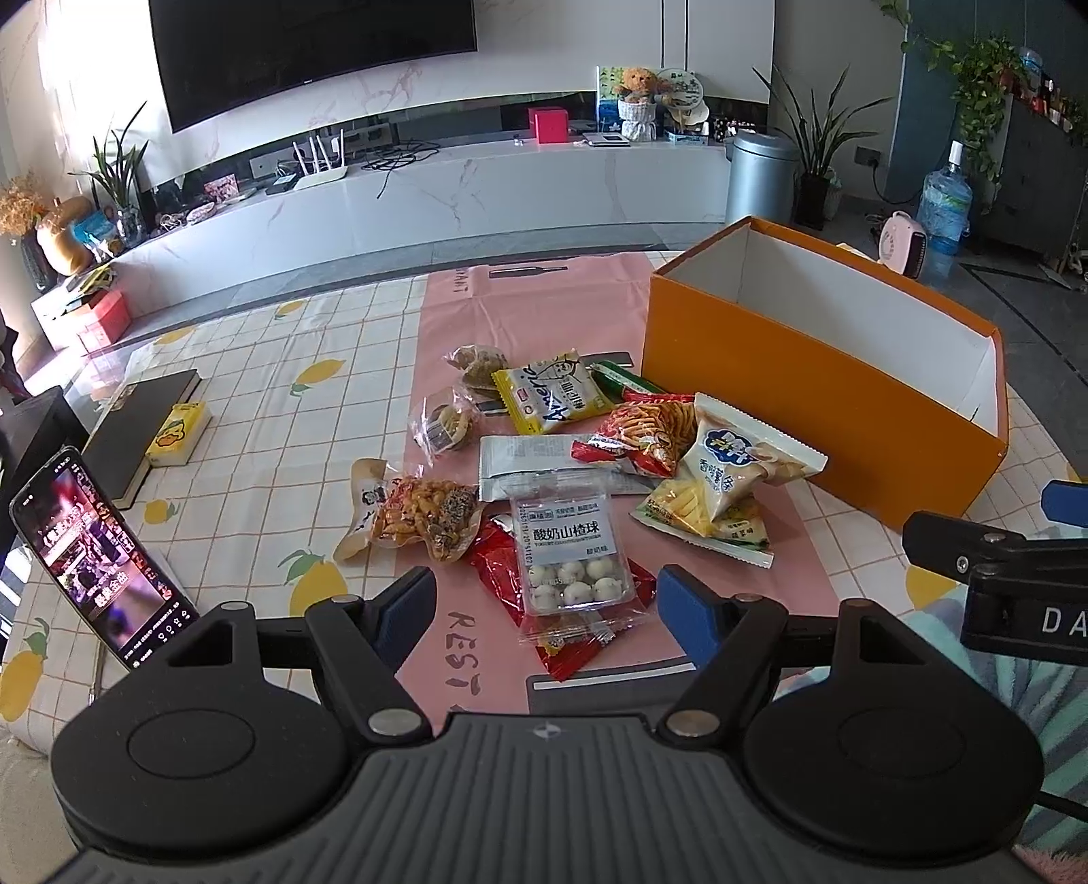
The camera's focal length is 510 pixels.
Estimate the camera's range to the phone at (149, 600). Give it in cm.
25.3 centimeters.

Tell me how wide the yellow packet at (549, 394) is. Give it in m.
0.077 meters.

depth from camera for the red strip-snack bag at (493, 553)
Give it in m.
0.317 meters.

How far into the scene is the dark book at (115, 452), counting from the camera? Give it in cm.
41.2 centimeters.

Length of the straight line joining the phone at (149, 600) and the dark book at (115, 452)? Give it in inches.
11.1 inches.

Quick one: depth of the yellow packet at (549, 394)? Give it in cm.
41.6 centimeters.

